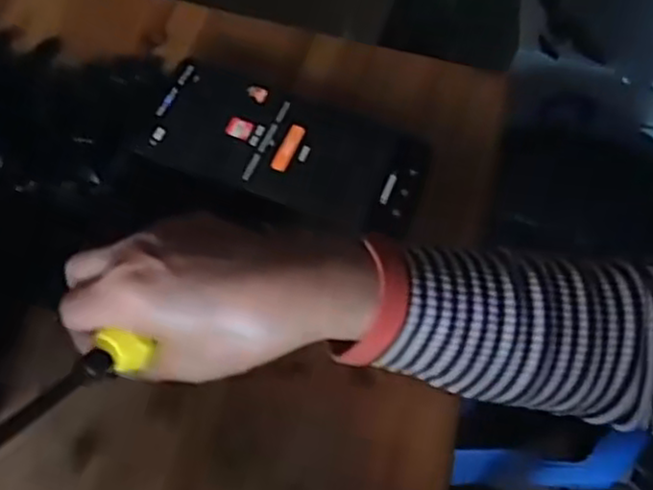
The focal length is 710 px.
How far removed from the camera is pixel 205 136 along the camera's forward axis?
1.324 ft

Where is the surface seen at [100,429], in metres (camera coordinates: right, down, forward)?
(-0.105, 0.085, 0.327)

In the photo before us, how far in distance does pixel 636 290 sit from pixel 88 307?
0.839 feet

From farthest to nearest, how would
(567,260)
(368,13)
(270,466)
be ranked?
(368,13) → (567,260) → (270,466)

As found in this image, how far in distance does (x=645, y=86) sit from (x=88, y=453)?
2.500ft

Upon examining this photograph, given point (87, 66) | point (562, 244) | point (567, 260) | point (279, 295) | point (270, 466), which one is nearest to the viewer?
point (279, 295)

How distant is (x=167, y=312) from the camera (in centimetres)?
28.6

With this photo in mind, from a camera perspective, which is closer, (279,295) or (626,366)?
(279,295)

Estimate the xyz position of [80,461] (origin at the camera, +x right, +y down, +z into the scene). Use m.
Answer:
(-0.112, 0.099, 0.321)

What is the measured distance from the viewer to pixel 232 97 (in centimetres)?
42.0

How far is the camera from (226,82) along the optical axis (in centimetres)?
42.8

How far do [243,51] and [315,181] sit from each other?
11.2 centimetres

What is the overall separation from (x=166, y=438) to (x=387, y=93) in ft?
0.864

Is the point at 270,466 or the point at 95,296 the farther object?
the point at 270,466

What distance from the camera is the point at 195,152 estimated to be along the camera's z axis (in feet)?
1.306

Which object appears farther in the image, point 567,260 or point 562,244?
point 562,244

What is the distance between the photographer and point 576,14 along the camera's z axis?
0.872 m

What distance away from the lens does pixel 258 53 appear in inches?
17.54

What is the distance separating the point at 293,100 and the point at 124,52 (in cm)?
12.3

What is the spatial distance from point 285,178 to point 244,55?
0.100 m

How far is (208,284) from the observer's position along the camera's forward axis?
0.282 m

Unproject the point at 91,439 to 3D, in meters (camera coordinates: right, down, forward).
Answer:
(-0.108, 0.090, 0.325)

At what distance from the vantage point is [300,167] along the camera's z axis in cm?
40.1
